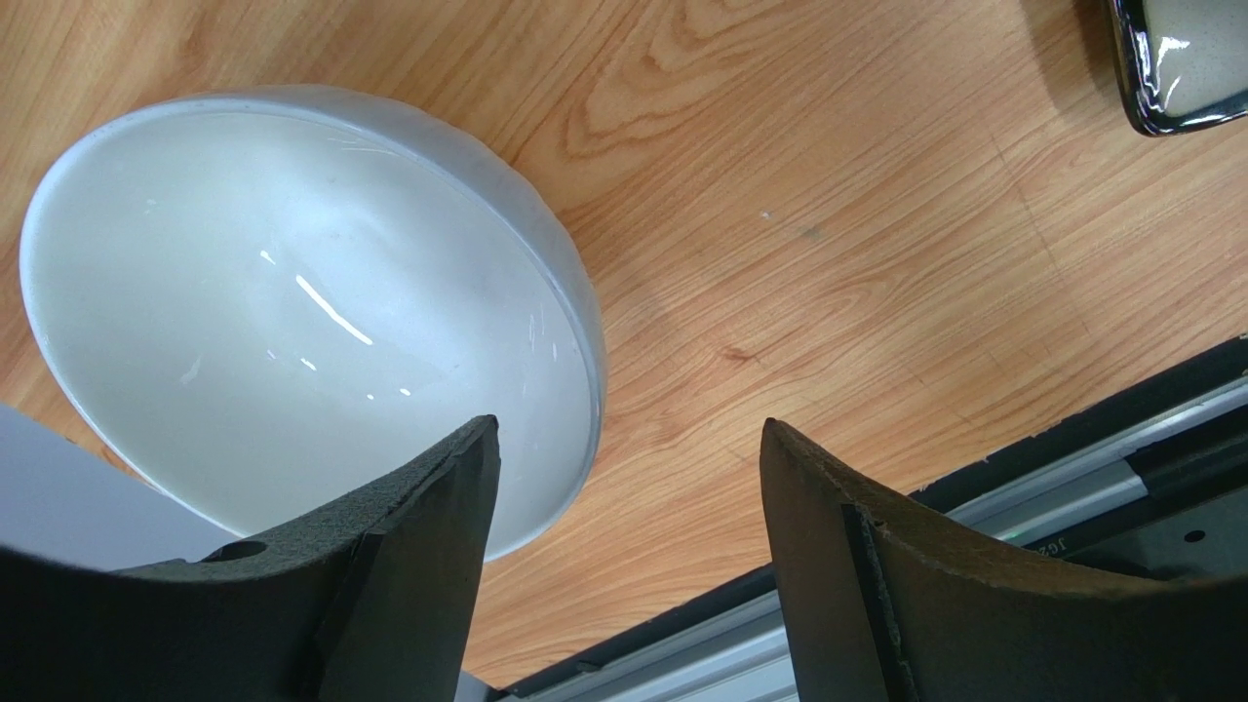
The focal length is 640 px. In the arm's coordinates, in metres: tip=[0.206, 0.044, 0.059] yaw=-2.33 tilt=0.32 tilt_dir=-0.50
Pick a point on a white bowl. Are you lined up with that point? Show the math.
White bowl: pixel (293, 293)
Spot straight below the gripper: (646, 324)
Error right in the picture ~ -0.096 m
Error up in the picture ~ 0.016 m
Picture right, in the arm's axes = (cos(yaw), sin(yaw)) = (cos(-2.33), sin(-2.33)) = (-0.688, -0.725)
Picture up, in the arm's axes = (-sin(yaw), cos(yaw)) = (0.725, -0.688)
Move = error right * picture right + error up * picture up = -0.096 * (-0.688, -0.725) + 0.016 * (0.725, -0.688) = (0.078, 0.059) m
New position = tip + move = (0.206, 0.044) + (0.078, 0.059) = (0.284, 0.103) m
Distance to move = sqrt(0.078**2 + 0.059**2) = 0.098 m
Lined up (within 0.02 m)? 0.098 >= 0.02, so no
